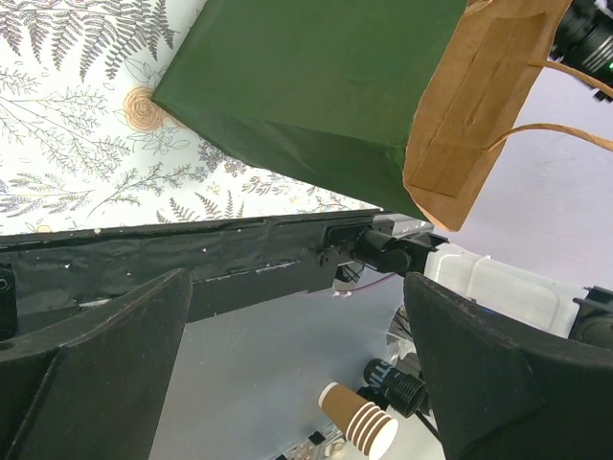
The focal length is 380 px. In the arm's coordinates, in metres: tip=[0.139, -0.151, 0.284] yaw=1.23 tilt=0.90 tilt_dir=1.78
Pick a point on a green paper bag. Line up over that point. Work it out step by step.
Green paper bag: at (305, 88)
Going straight down, the gripper lands at: (68, 159)
Offset right in the picture ~ 0.082 m
Offset up in the picture ~ 0.062 m
Picture right, in the arm's axes = (cos(yaw), sin(yaw)) = (cos(1.23), sin(1.23)) = (0.334, 0.942)
Picture up, in the arm's axes = (-sin(yaw), cos(yaw)) = (-0.942, 0.334)
Move = offset right * picture right + offset up * picture up = 0.082 * (0.334, 0.942) + 0.062 * (-0.942, 0.334) = (-0.031, 0.098) m
New position = tip + move = (0.139, -0.151) + (-0.031, 0.098) = (0.108, -0.053) m
Length of the move = sqrt((-0.031)**2 + 0.098**2) = 0.103 m
Lined up before moving (within 0.02 m)? 0.103 >= 0.02, so no
